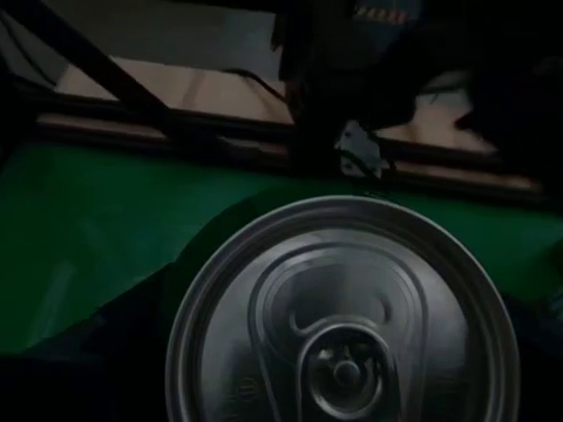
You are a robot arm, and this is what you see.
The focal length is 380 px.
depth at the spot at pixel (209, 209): 43 centimeters.
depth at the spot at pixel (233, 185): 46 centimeters.
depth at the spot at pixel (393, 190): 49 centimeters.
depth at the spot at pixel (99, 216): 41 centimeters.
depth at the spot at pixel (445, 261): 7 centimeters.
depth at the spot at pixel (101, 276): 37 centimeters.
